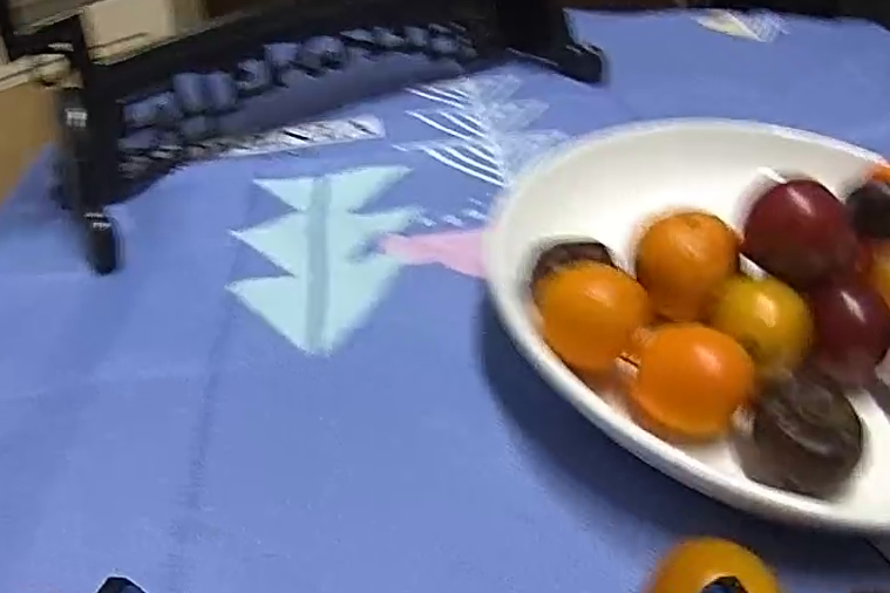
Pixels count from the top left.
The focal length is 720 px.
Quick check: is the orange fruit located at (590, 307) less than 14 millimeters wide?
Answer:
no
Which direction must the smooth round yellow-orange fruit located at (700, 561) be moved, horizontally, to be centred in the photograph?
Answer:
left
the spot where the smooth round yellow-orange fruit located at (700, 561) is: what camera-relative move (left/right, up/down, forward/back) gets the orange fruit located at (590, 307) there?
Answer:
16 millimeters right, 69 millimeters down, 57 millimeters back
